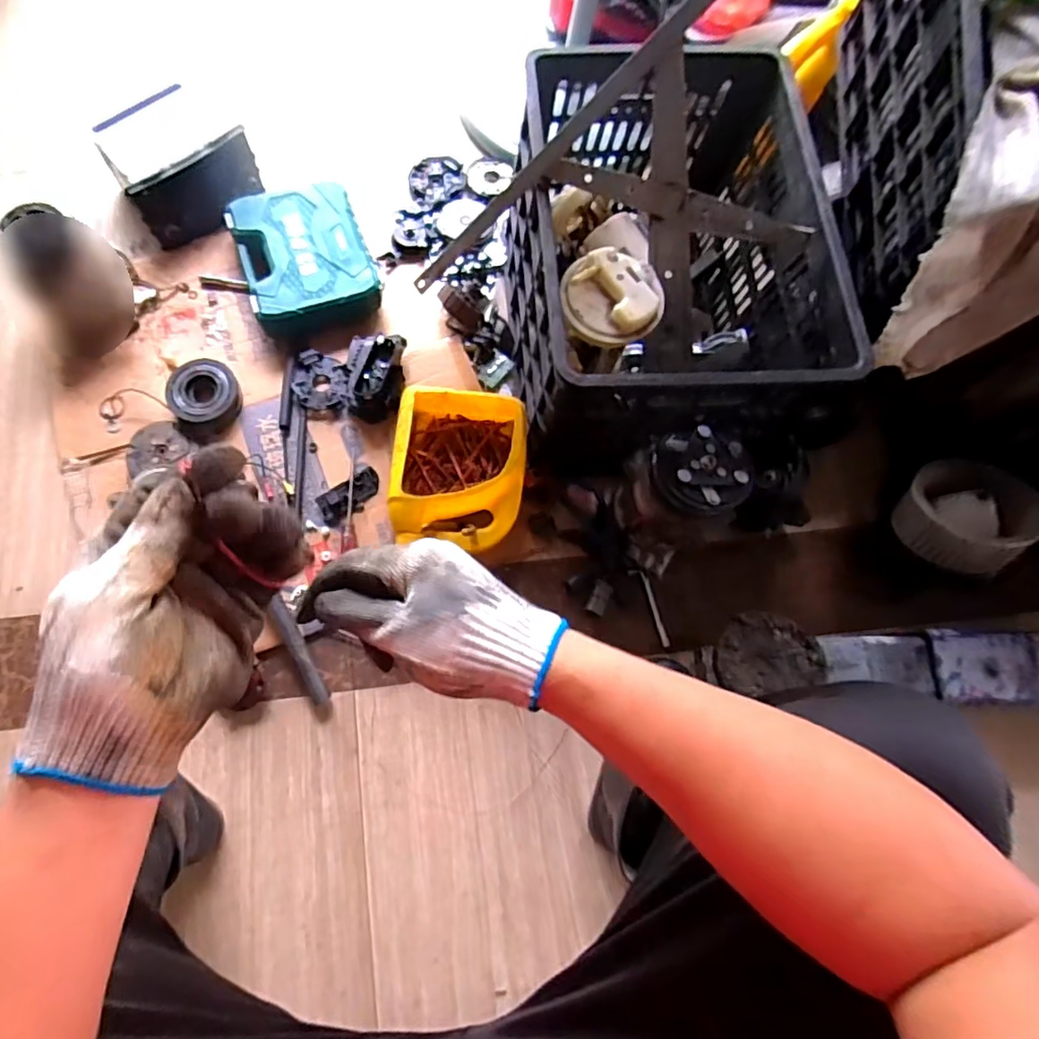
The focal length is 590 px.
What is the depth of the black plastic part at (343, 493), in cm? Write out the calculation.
Edges: (321, 516), (378, 475)
Physical span ≈ 10.3 cm
Span in the image = √((378 − 321)² + (516 − 475)²) = 70 px
Distance from the camera = focal length × physical span / span in the image = 590 × 10.3 / 70 = 86.8 cm
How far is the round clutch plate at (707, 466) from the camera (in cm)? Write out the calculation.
Edges: (648, 472), (754, 473)
Physical span ≈ 12.6 cm
Span in the image = √((754 − 648)² + (473 − 472)²) = 106 px
Distance from the camera = focal length × physical span / span in the image = 590 × 12.6 / 106 = 70.1 cm
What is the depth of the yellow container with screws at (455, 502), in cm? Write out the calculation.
Edges: (466, 389), (467, 551)
Physical span ≈ 22.8 cm
Span in the image = √((467 − 466)² + (551 − 389)²) = 162 px
Distance from the camera = focal length × physical span / span in the image = 590 × 22.8 / 162 = 83.0 cm
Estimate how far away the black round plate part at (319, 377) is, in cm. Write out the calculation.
Edges: (314, 349), (314, 412)
Physical span ≈ 9.7 cm
Span in the image = 412 − 349 = 63 px
Distance from the camera = focal length × physical span / span in the image = 590 × 9.7 / 63 = 90.8 cm
